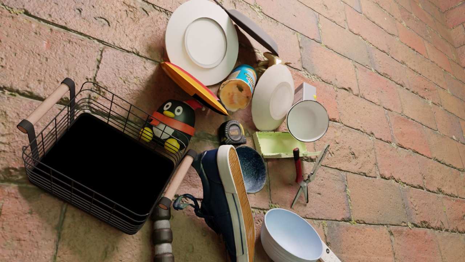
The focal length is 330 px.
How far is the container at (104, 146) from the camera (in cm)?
55.6
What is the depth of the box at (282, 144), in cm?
91.5
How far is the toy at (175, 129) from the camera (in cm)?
69.3
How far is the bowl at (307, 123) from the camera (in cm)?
91.7
